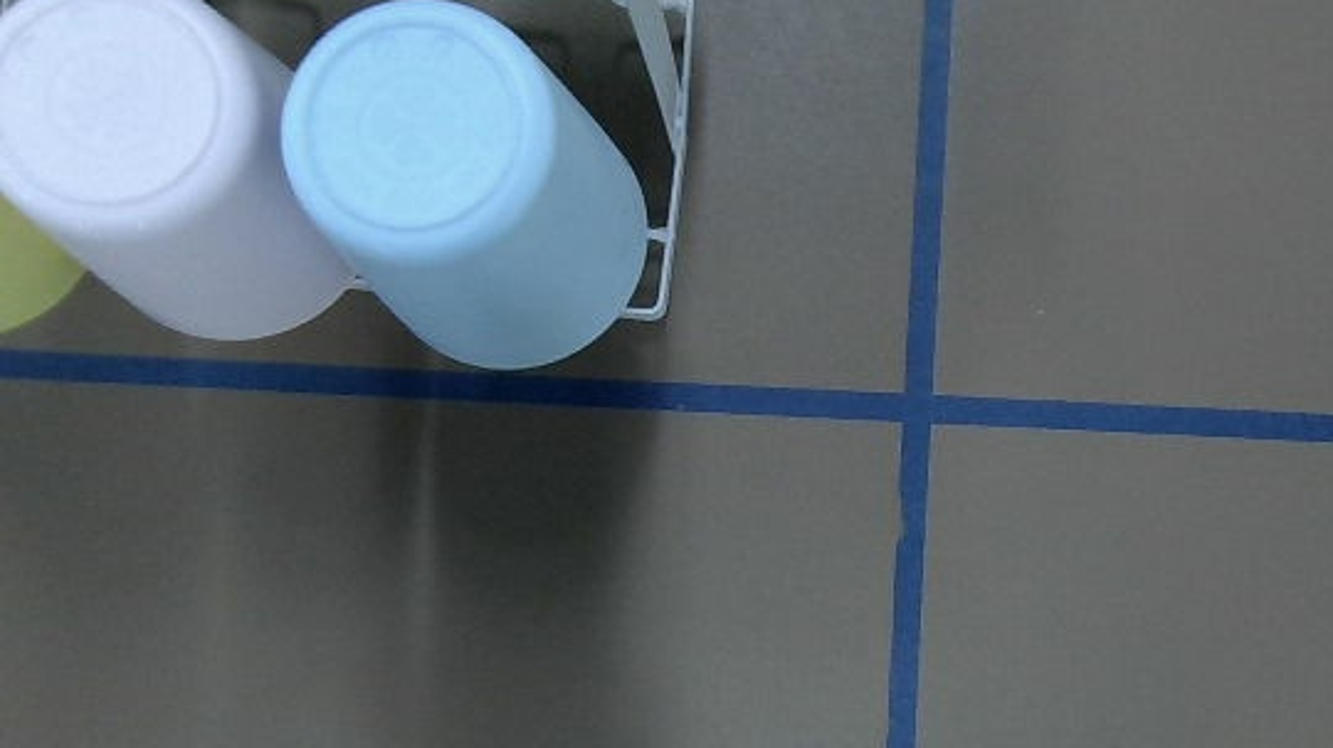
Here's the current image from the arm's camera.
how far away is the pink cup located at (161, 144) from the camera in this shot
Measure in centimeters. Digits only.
23.3
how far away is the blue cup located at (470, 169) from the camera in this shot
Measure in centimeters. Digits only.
23.1
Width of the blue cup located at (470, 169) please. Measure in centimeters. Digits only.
6.0
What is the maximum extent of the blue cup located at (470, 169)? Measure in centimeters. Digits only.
9.6
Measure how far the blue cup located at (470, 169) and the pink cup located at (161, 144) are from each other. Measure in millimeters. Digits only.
64
